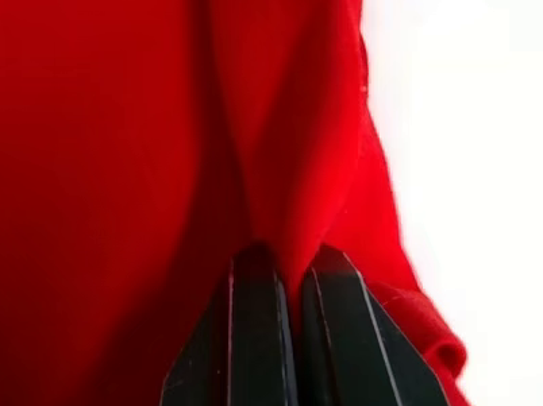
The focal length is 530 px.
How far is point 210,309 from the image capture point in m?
0.07

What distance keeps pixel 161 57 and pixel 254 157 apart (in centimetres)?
3.4

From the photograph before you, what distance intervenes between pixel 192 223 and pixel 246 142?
19 mm

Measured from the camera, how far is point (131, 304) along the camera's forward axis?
0.315 feet

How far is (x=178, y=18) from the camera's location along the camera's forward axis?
11.1 cm

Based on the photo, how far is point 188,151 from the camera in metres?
0.10

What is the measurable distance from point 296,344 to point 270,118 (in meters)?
0.04

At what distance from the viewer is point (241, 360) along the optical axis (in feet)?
0.20

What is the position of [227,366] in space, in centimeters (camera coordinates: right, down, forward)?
(-0.5, 1.9, 6.2)

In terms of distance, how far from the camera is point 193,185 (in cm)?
10.4

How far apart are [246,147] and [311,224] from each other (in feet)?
0.08

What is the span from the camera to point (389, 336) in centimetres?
6.7

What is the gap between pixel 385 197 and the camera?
0.10 meters

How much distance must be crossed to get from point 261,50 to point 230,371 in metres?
0.06

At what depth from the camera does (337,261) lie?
2.98 inches

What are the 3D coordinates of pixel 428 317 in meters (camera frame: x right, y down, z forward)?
(0.026, 0.019, 0.090)

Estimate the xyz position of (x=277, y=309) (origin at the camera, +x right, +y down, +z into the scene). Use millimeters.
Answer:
(1, 14, 69)

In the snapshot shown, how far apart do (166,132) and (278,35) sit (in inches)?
1.17
